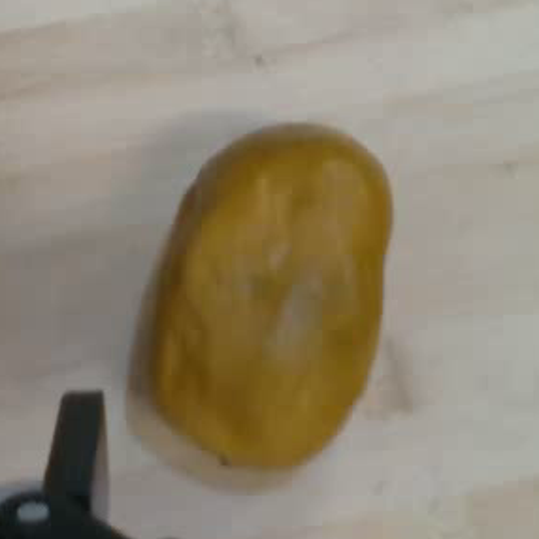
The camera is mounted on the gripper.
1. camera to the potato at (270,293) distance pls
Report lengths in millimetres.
285 mm.
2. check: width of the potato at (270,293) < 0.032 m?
Nope.
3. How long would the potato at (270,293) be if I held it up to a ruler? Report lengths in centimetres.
9.2 cm.
